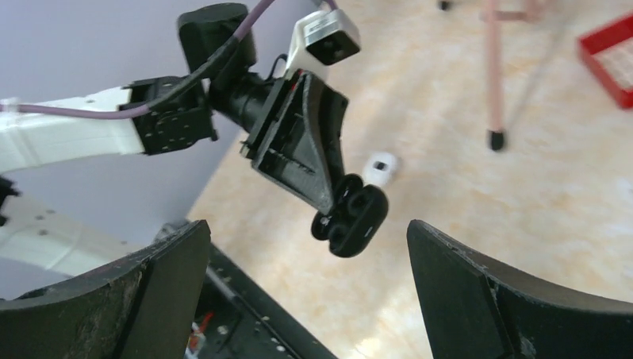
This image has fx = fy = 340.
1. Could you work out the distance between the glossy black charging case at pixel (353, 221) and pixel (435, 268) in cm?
16.3
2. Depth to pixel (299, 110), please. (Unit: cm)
30.4
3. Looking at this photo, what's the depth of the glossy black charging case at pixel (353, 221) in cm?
27.8
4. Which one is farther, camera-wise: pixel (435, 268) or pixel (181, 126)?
pixel (181, 126)
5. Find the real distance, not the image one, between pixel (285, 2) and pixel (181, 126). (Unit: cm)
69.7
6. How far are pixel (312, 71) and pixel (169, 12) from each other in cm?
57.9
